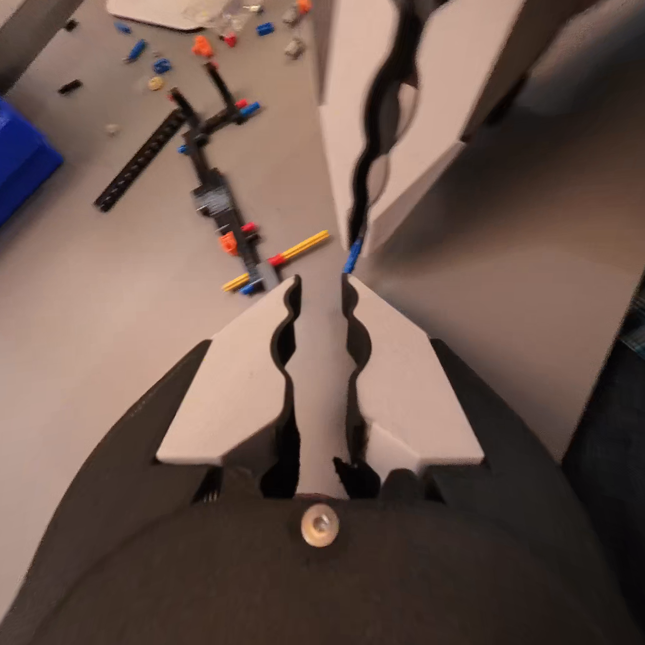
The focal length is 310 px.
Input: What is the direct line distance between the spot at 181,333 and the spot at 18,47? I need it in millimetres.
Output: 453mm
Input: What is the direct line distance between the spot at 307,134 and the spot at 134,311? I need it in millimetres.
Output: 170mm
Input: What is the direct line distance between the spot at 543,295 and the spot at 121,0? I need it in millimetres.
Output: 487mm
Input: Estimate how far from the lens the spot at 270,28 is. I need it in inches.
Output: 9.6in
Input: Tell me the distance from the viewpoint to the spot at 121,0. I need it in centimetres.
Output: 31.3cm
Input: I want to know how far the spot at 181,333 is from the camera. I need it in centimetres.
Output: 19.5cm
